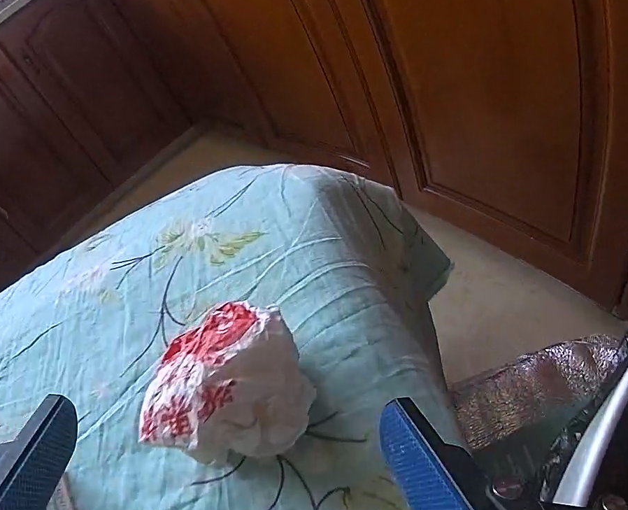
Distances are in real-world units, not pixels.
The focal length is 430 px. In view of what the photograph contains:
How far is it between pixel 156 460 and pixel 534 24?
0.485 meters

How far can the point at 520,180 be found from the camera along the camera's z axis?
0.542 meters

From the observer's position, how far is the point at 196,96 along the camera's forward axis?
1.192m

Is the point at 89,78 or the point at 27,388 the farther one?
the point at 89,78

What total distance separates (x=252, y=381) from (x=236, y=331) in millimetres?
18

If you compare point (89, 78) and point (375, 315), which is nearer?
point (375, 315)

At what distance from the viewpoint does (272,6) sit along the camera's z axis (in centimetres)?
64.6

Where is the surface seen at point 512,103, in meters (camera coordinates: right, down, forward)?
(0.247, -0.181, 0.462)

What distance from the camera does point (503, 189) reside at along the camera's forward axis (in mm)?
583

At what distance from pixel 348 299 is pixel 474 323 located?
52.1 centimetres

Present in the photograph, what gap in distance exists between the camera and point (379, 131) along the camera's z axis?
712 mm

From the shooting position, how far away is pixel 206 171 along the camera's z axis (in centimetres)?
123.6

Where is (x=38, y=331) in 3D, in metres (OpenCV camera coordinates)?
(-0.188, 0.052, 0.249)

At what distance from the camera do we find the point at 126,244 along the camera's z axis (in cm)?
28.6

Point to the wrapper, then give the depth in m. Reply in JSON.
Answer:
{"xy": [228, 394], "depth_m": 0.118}

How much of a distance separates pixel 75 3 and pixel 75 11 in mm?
26

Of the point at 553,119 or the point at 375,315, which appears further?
the point at 553,119

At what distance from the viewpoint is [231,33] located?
79.8 cm
